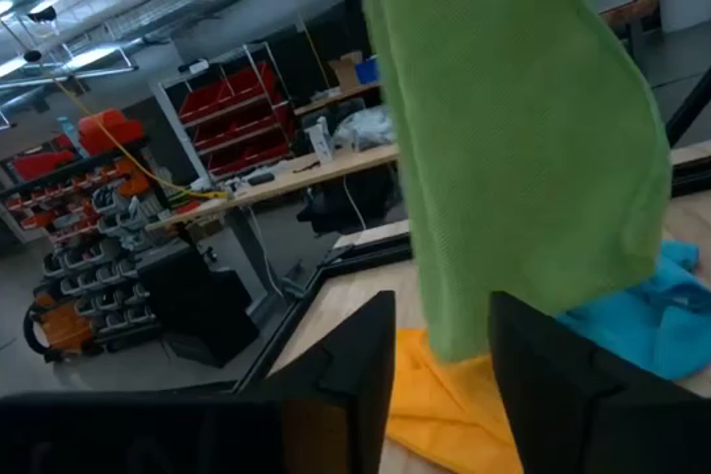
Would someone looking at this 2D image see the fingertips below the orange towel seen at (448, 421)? no
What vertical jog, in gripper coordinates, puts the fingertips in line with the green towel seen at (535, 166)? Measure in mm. 27 mm up
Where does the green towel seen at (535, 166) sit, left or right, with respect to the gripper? right
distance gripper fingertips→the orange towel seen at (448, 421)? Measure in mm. 308 mm
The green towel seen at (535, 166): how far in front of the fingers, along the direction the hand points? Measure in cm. 6.1 cm
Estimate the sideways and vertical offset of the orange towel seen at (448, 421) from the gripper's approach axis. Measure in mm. 22 mm to the right and 228 mm down
